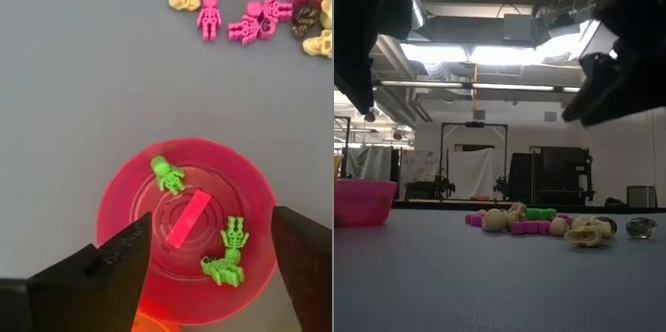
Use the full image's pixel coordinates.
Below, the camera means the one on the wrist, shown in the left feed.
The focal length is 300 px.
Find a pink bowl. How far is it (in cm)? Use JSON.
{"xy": [188, 230], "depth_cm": 22.9}
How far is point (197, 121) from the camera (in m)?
0.233
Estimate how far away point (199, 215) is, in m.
0.229
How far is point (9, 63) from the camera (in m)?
0.242
